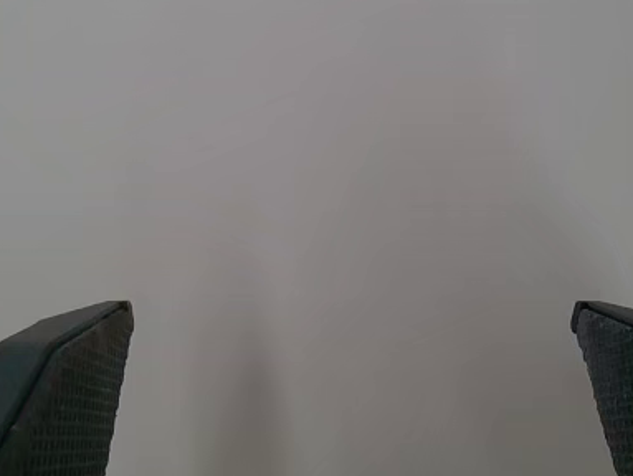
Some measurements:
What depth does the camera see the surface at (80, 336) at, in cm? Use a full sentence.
The estimated depth of the surface at (80, 336) from the camera is 7.9 centimetres.
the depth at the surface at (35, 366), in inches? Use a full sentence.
In camera coordinates, the surface at (35, 366) has a depth of 2.7 inches.
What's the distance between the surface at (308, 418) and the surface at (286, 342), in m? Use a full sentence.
The straight-line distance between the surface at (308, 418) and the surface at (286, 342) is 0.020 metres.
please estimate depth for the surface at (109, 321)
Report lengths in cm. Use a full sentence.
The z-distance from the camera to the surface at (109, 321) is 9.1 centimetres.
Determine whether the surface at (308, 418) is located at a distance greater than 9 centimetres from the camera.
Yes
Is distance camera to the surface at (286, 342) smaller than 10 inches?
Yes
